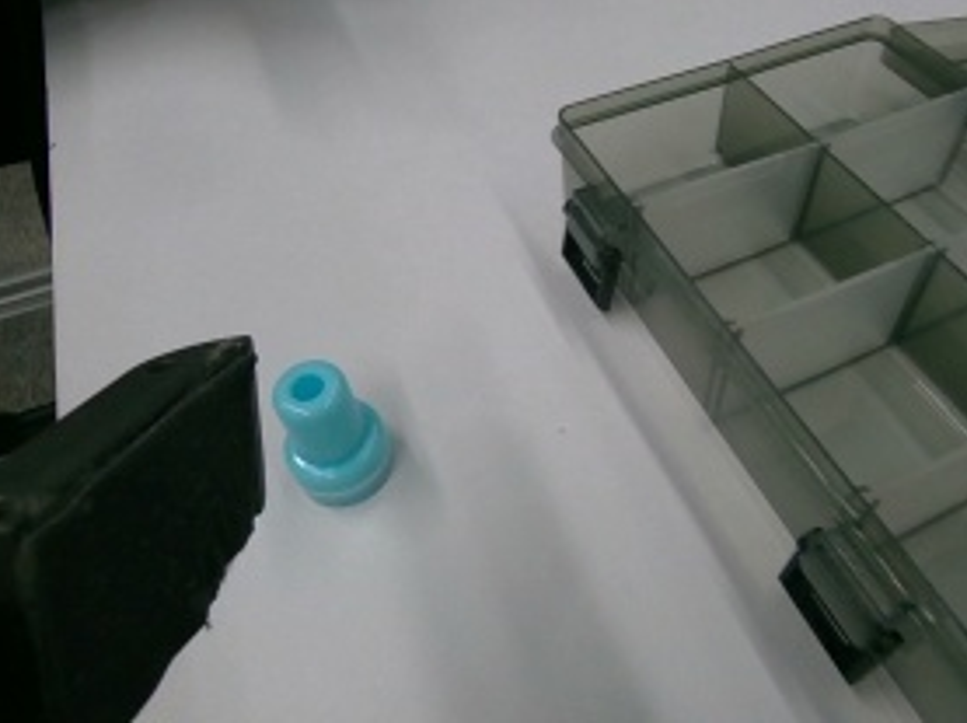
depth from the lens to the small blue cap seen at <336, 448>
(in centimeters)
18.7 cm
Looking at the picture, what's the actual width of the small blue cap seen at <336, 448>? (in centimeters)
2.3 cm
